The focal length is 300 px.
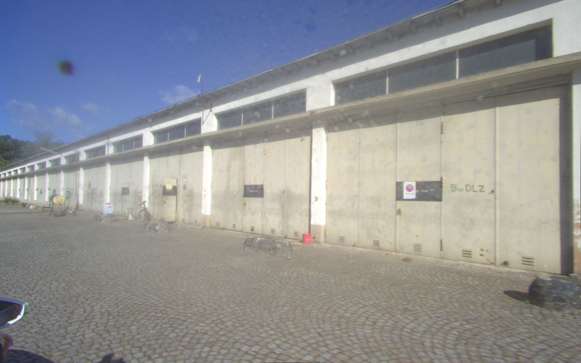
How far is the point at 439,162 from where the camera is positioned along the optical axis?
710 centimetres

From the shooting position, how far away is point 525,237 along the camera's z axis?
599 centimetres

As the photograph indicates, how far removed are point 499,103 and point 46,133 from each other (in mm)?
94270

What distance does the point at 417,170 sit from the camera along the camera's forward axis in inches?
292

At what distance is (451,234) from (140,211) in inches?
556

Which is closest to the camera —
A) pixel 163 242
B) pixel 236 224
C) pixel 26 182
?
pixel 163 242

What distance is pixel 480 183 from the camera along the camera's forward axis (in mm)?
6545

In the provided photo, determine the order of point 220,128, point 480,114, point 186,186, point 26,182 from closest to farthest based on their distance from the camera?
point 480,114, point 220,128, point 186,186, point 26,182

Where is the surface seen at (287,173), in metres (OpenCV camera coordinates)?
(-0.12, -0.46, 10.18)

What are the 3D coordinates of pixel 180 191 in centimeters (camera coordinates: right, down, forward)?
(-545, 24, 1472)

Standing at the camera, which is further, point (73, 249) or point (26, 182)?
point (26, 182)

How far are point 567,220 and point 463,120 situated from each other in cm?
272

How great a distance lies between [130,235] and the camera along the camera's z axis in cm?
1042

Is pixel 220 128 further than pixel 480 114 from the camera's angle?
Yes

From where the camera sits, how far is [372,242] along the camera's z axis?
8103 mm

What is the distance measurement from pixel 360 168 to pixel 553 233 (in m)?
4.33

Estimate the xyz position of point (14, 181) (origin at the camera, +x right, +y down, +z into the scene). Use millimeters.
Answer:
(-44663, -845, 48008)

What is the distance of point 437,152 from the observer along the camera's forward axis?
281 inches

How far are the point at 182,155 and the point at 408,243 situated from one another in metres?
11.4

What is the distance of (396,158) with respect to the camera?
25.5 ft

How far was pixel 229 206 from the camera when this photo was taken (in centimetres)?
1218

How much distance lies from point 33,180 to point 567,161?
50.7 metres

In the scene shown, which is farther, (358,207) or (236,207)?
(236,207)
